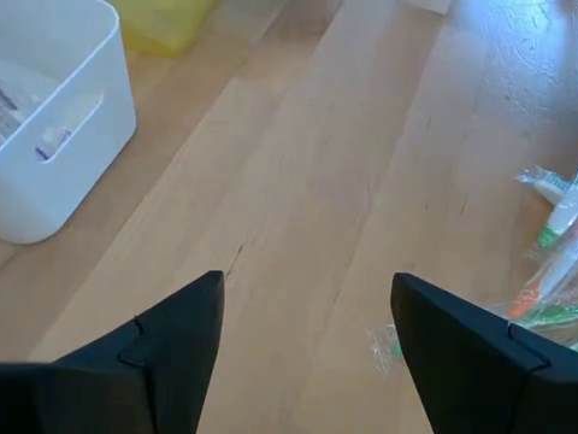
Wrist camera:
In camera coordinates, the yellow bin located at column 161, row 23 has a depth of 304 mm.
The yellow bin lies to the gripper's left.
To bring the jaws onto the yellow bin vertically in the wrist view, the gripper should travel 97 mm up.
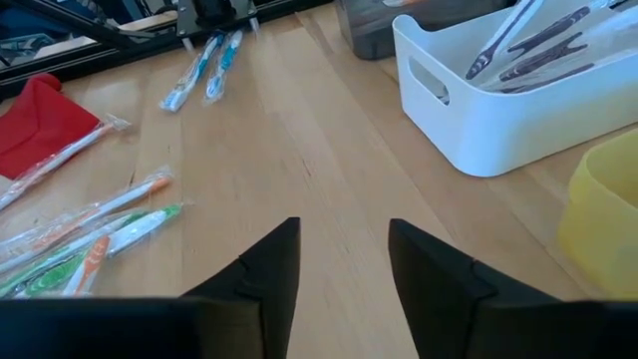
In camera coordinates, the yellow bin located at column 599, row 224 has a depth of 162 mm.
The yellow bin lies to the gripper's right.
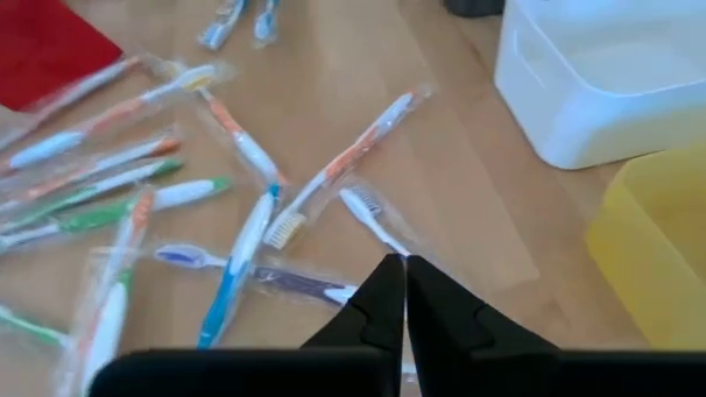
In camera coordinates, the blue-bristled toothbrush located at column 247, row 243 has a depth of 246 mm.
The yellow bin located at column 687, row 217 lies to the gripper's right.
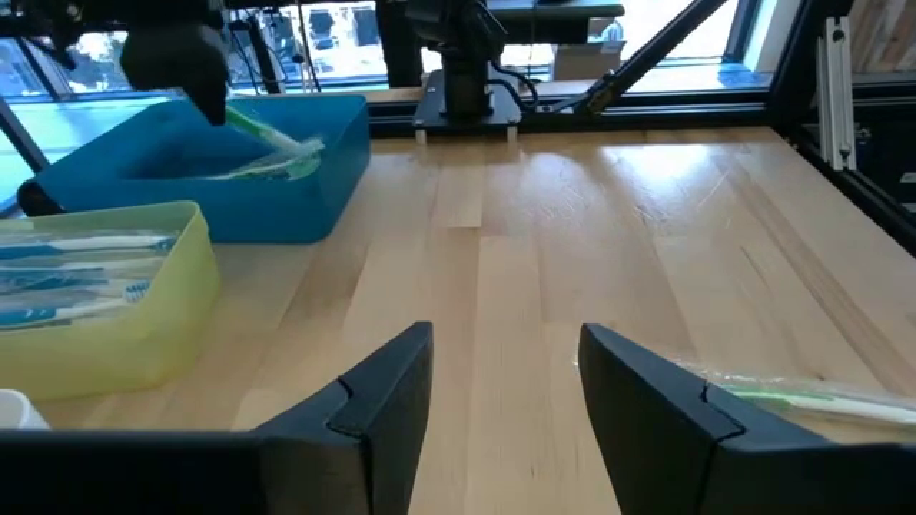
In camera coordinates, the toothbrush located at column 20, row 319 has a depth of 273 mm.
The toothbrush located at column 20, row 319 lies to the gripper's left.
